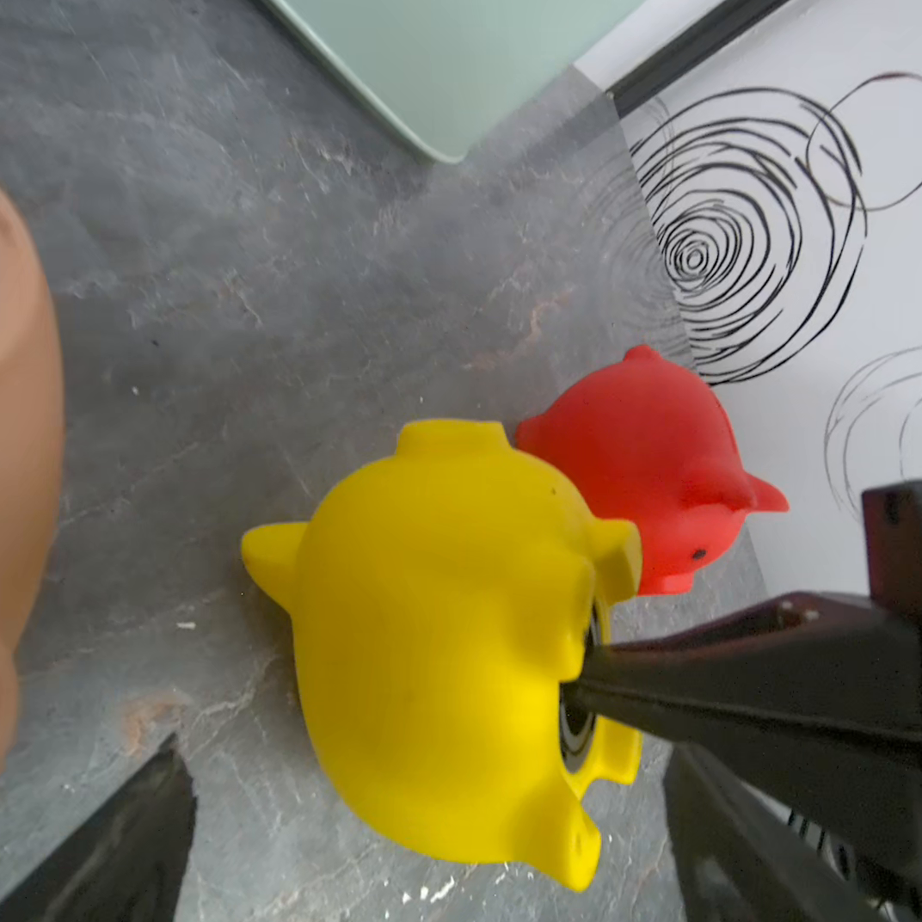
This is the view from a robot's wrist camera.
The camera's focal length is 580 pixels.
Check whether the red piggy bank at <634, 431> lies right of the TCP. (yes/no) Yes
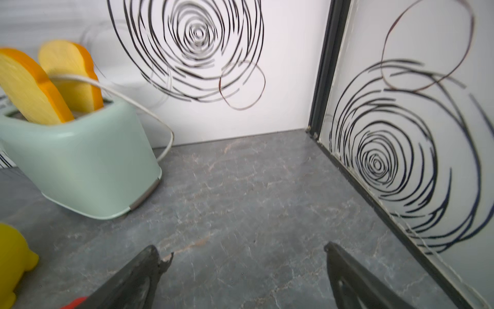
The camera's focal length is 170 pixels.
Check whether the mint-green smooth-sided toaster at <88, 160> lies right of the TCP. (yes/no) No
